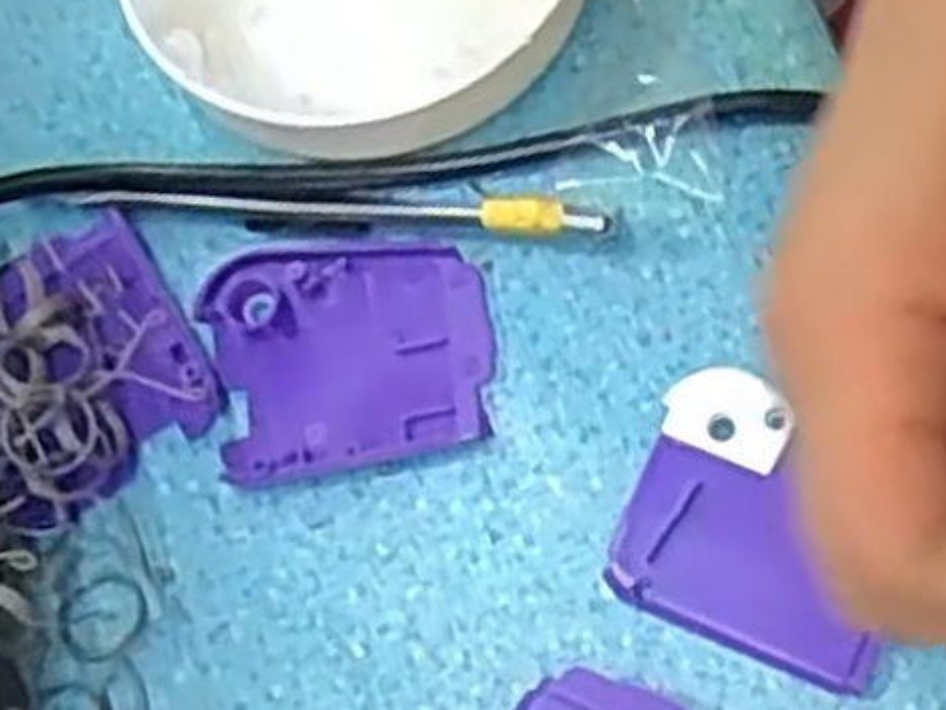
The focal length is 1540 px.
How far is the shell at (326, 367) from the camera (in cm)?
33.2
